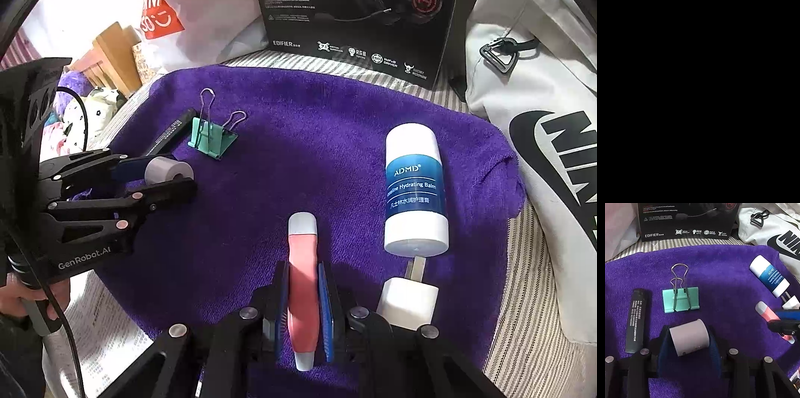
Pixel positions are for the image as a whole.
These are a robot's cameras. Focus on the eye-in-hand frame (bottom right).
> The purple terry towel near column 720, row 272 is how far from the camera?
18 centimetres.
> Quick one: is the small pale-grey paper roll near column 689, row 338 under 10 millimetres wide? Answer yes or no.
no
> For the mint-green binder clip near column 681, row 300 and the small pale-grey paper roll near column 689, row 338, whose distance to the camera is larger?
I'd go with the mint-green binder clip.
